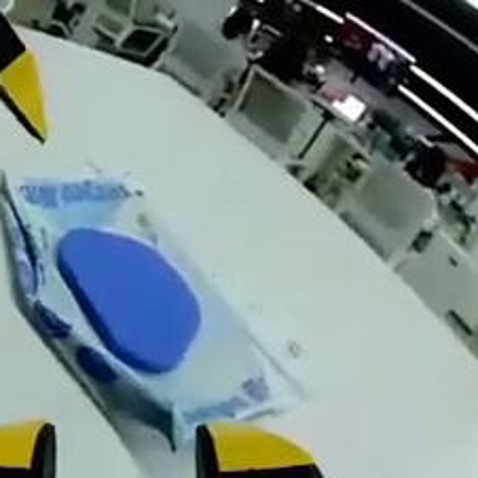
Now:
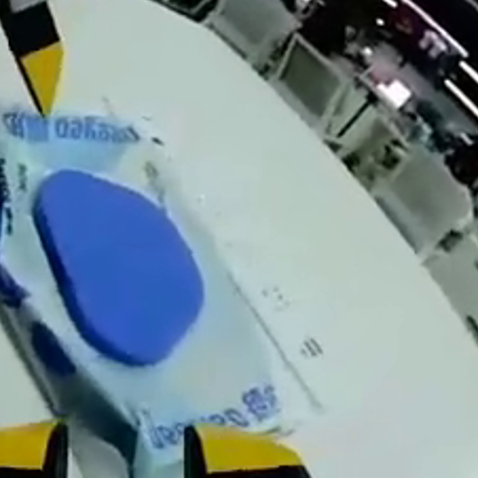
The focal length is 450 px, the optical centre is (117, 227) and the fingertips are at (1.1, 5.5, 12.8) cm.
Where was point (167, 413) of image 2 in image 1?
[186, 402]
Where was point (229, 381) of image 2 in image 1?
[230, 376]
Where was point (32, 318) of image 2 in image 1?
[78, 343]
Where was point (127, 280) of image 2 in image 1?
[140, 308]
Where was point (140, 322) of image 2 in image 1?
[155, 339]
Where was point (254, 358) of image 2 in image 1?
[248, 359]
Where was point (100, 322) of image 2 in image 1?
[125, 342]
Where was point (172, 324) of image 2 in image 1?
[179, 339]
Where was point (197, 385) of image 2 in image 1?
[205, 381]
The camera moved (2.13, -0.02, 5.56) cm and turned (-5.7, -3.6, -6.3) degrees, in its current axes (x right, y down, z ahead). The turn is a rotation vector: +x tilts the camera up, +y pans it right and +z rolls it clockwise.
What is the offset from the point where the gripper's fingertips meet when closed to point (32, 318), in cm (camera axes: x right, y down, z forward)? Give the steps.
Same point in image 1: (78, 343)
Lens distortion: small
Without the rotation = (78, 343) rotated by (5.7, 3.6, 6.3) degrees = (97, 293)
Disparity in x = 97 - 32 = 65 px
Pixels from centre = 97 - 117 = -20 px
Depth = (focal length * move right - pixels from centre * move ahead) / disparity = (450 * 2.13 - (-20) * 5.56) / 65 = (958.5 - (-111.2)) / 65 = 1069.7 / 65 = 16.5 cm
Right of the camera = (x - centre x) * depth / focal length = (32 - 117) * 16.5 / 450 = -3.1 cm
Down from the camera = (y - centre y) * depth / focal length = (318 - 227) * 16.5 / 450 = 3.3 cm
Offset = (right, down, depth) - fingertips = (-3.1, 3.3, 16.5) - (1.1, 5.5, 12.8) = (-4.2, -2.2, 3.7) cm
Between the fingers? no
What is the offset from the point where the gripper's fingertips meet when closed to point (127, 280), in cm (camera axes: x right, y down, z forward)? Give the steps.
Same point in image 1: (140, 308)
Lens distortion: small
Without the rotation = (140, 308) rotated by (5.7, 3.6, 6.3) degrees = (161, 266)
Disparity in x = 161 - 127 = 34 px
Pixels from centre = 161 - 117 = 44 px
Depth = (focal length * move right - pixels from centre * move ahead) / disparity = (450 * 2.13 - 44 * 5.56) / 34 = (958.5 - 244.64) / 34 = 713.86 / 34 = 21.0 cm
Right of the camera = (x - centre x) * depth / focal length = (127 - 117) * 21.0 / 450 = 0.5 cm
Down from the camera = (y - centre y) * depth / focal length = (280 - 227) * 21.0 / 450 = 2.5 cm
Offset = (right, down, depth) - fingertips = (0.5, 2.5, 21.0) - (1.1, 5.5, 12.8) = (-0.6, -3.0, 8.2) cm
Between the fingers? no
